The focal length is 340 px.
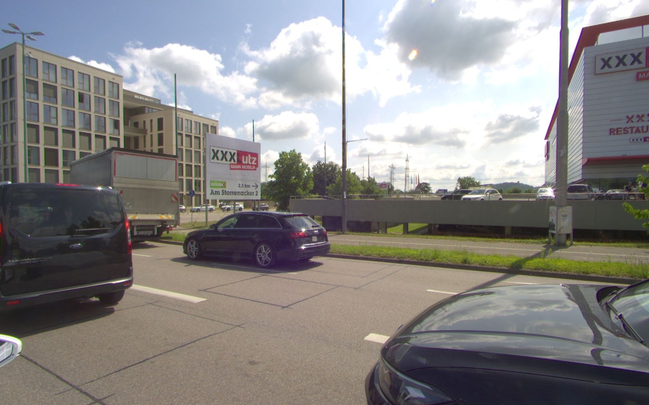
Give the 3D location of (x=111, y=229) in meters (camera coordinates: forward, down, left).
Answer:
(5.06, 0.38, 3.12)

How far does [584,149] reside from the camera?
190 ft

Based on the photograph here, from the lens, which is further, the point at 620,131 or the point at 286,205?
the point at 620,131

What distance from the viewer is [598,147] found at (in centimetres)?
5708

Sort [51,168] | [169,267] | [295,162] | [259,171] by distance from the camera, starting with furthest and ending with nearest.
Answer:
[51,168] > [295,162] > [259,171] > [169,267]

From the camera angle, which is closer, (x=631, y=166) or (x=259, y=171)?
(x=259, y=171)

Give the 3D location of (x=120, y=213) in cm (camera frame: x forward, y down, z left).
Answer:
(521, 16, 308)

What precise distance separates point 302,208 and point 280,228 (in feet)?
67.4

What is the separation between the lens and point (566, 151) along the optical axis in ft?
34.5

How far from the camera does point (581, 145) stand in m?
58.3

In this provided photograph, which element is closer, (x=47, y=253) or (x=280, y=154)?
(x=47, y=253)

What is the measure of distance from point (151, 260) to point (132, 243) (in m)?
5.45

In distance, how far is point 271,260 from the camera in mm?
8689

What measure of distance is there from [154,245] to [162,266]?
19.8 feet

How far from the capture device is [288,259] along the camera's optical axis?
852cm

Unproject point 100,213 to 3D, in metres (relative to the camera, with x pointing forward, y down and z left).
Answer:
(5.61, 0.16, 3.64)

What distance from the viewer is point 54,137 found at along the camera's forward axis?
2379 inches

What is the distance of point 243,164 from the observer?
25.3m

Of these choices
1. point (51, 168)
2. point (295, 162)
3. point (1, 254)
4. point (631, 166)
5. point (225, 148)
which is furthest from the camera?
point (51, 168)

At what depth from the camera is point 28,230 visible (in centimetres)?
436

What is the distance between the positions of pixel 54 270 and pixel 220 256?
18.0 ft

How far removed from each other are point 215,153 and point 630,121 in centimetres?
6538

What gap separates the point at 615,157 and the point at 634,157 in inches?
84.5
